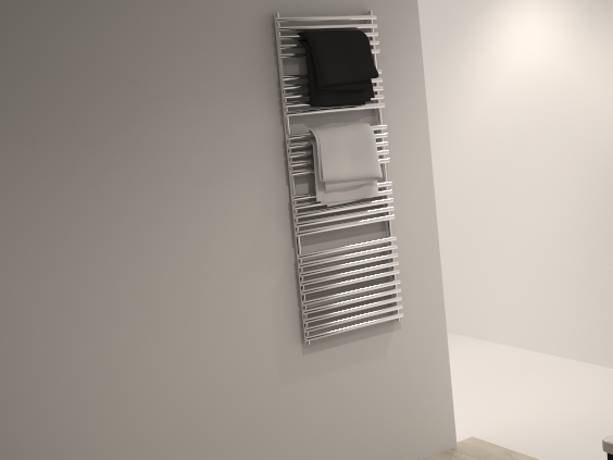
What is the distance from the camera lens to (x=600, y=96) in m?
4.90

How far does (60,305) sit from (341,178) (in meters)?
1.14

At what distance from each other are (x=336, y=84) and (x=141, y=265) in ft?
3.28

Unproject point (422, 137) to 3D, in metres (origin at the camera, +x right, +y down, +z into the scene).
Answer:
(0.49, -0.39, 4.08)

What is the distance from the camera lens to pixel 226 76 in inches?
141

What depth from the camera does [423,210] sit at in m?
4.11

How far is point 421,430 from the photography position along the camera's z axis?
13.7 feet

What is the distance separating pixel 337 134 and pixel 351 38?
0.38m

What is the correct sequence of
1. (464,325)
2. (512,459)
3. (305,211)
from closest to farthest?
(305,211) → (512,459) → (464,325)

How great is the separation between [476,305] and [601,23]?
78.6 inches

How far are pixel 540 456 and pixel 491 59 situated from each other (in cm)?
244

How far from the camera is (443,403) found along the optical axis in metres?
4.22

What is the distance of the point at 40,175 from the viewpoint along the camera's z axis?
3254mm

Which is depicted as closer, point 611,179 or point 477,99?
point 611,179

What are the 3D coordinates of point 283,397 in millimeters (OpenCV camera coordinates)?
(-86, 638, 3796)

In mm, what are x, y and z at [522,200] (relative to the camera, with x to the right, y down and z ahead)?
(1250, -167, 5522)

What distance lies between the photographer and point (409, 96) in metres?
4.04

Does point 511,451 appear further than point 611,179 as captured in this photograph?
No

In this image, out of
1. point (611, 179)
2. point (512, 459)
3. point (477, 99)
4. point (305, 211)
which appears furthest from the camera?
point (477, 99)

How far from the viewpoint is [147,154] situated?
3442 millimetres

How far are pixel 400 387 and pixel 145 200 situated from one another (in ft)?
4.55

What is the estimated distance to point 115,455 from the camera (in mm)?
3457
